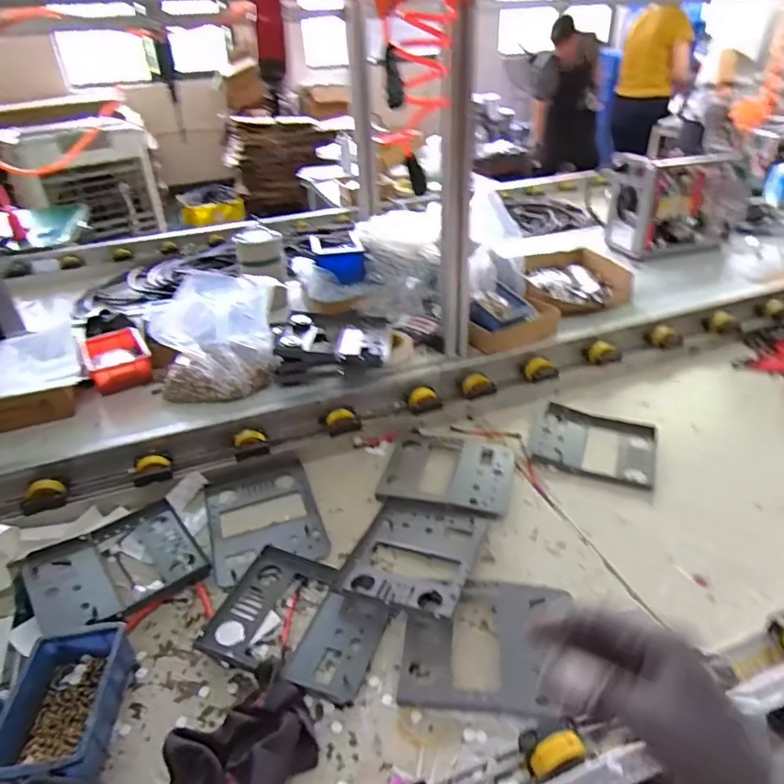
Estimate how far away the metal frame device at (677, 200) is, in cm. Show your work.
Edges: (609, 204), (748, 204)
Physical span ≈ 34.6 cm
Span in the image = 748 - 609 = 139 px
Focal length ≈ 550 px
Depth = focal length · physical span / span in the image = 550 · 34.6 / 139 = 136.9 cm
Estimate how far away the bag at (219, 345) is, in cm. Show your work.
Edges: (211, 272), (211, 403)
Physical span ≈ 21.1 cm
Span in the image = 403 - 272 = 131 px
Depth = focal length · physical span / span in the image = 550 · 21.1 / 131 = 88.6 cm
